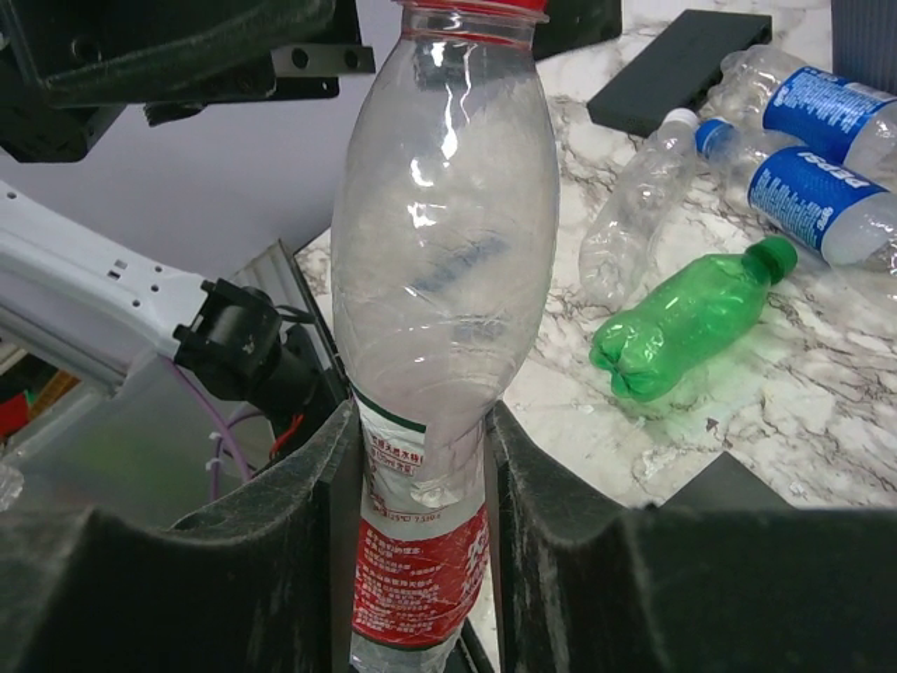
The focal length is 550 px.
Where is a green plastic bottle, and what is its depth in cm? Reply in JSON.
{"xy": [698, 311], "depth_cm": 35.1}
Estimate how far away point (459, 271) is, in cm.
10.9
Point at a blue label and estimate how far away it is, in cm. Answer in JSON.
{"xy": [817, 105], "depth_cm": 40.0}
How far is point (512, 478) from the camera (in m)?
0.091
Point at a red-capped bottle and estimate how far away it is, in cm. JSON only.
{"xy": [446, 213], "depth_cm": 10.6}
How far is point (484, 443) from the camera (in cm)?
12.8
